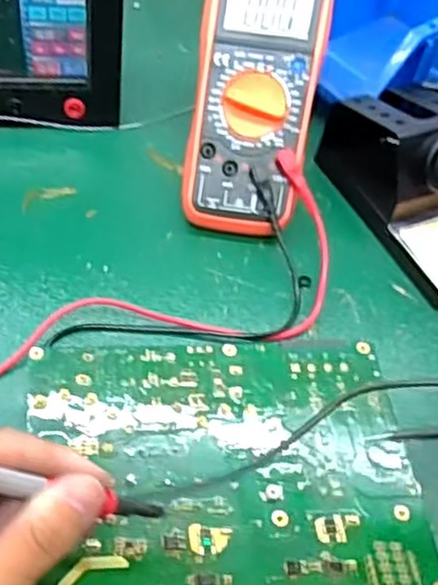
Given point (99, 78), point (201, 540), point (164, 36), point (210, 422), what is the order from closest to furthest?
1. point (201, 540)
2. point (210, 422)
3. point (99, 78)
4. point (164, 36)

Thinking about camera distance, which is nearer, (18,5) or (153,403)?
(153,403)

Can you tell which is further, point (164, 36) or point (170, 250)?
point (164, 36)

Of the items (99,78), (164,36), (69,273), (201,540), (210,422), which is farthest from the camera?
(164,36)

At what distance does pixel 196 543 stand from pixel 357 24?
527mm

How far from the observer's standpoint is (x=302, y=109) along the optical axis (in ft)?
1.61

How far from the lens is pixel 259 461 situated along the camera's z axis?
352 millimetres

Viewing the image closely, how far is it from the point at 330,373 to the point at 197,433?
0.289 feet

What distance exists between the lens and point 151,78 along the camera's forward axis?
2.019 ft

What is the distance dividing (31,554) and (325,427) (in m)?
0.19

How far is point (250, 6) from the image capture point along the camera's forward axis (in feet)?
1.63

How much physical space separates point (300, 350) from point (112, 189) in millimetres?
204

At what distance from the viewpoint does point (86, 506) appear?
24.8cm

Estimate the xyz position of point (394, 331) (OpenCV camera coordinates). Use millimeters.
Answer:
(113, 27, 469)

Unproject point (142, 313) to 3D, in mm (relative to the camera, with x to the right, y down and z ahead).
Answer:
(-50, 14, 451)

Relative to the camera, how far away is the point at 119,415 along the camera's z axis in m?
0.36

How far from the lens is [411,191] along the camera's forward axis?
1.621 ft

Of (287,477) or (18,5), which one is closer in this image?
(287,477)

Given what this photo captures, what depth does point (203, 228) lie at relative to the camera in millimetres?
501

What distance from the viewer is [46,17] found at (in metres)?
0.50

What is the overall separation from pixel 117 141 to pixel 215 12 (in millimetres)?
118

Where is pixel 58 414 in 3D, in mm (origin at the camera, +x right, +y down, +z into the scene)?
(-83, 63, 349)

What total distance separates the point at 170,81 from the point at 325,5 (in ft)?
0.52
